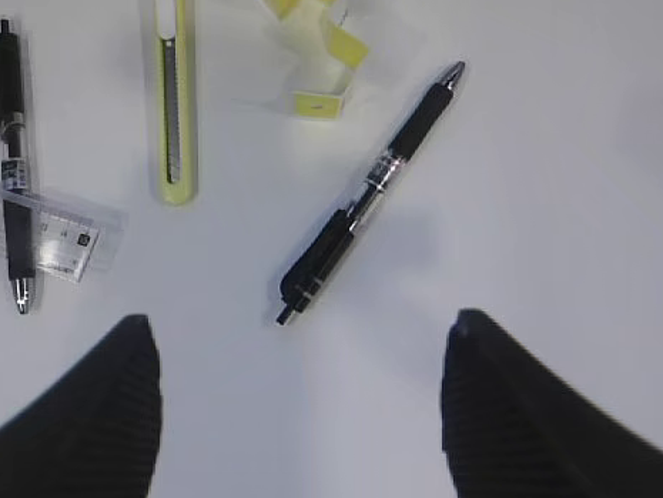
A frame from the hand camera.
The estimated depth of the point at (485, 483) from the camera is 10.2 centimetres.
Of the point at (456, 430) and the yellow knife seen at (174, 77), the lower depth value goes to the point at (456, 430).
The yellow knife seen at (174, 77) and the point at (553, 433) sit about 28.6 centimetres from each other.
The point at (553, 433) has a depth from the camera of 8.4 centimetres.
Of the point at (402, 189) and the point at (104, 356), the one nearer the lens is the point at (104, 356).
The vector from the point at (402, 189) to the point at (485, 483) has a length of 23.1 centimetres.
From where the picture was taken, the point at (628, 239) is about 31.6 centimetres away.
